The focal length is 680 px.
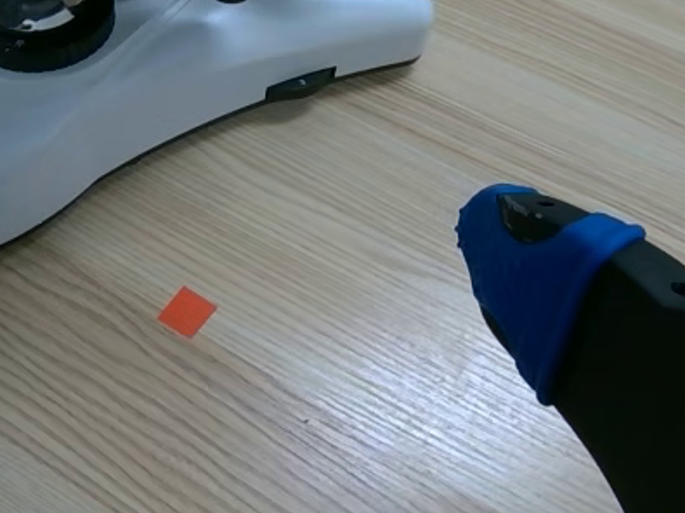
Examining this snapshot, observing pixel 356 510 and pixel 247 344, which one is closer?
pixel 356 510

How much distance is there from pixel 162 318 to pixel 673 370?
25.0cm

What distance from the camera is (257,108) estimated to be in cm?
37.0

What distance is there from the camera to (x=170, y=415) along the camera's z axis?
283 mm

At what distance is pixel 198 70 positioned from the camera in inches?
12.20

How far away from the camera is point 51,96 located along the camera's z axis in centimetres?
26.8

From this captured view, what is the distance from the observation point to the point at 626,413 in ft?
0.304

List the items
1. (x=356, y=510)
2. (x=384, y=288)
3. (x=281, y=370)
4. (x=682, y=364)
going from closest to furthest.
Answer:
(x=682, y=364) → (x=356, y=510) → (x=281, y=370) → (x=384, y=288)

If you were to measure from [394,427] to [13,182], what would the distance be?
19.1cm

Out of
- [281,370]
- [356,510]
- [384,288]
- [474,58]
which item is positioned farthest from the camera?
[474,58]

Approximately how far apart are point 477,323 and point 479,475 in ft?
0.226

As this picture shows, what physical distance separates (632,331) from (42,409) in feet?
0.821

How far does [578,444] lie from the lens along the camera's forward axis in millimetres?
309

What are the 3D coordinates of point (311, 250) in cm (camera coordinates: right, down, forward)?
(-1.6, -0.3, 33.3)

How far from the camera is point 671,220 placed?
379 mm

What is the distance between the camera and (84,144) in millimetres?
284

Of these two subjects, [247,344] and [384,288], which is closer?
[247,344]

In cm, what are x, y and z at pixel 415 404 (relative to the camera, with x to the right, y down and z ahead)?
(3.1, 6.3, 30.5)

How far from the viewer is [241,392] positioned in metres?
0.293

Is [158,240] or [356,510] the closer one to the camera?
[356,510]

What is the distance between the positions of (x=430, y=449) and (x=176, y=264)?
0.139 m

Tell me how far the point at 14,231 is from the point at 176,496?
13.2 centimetres

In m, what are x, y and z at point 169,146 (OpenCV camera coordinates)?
(-0.092, -0.058, 0.348)
